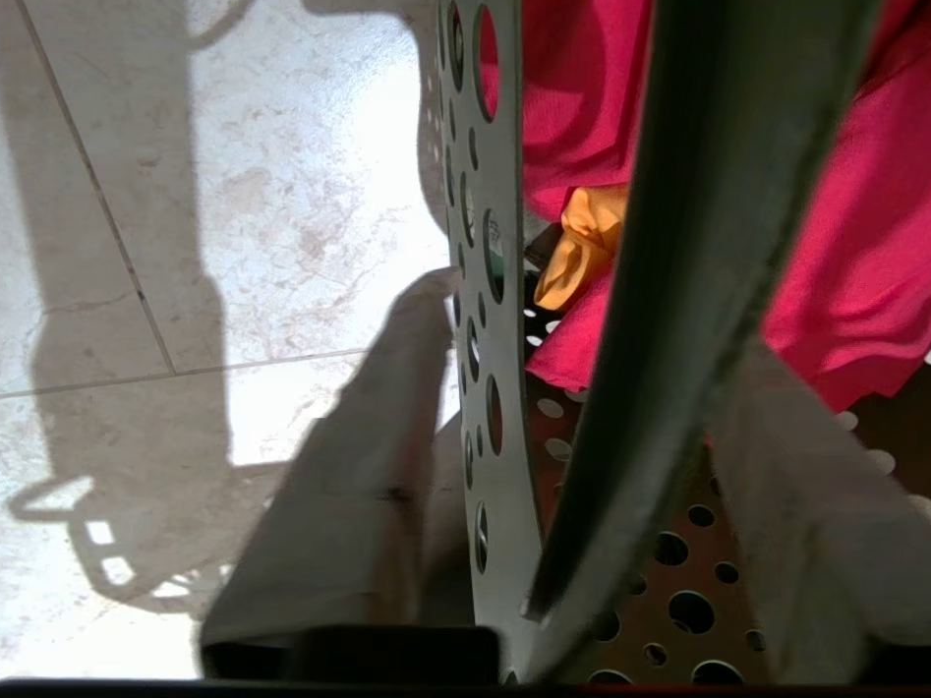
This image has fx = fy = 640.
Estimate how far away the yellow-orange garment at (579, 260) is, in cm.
28.8
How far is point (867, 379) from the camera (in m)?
0.29
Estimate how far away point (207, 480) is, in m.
0.55
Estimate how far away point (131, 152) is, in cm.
40.4
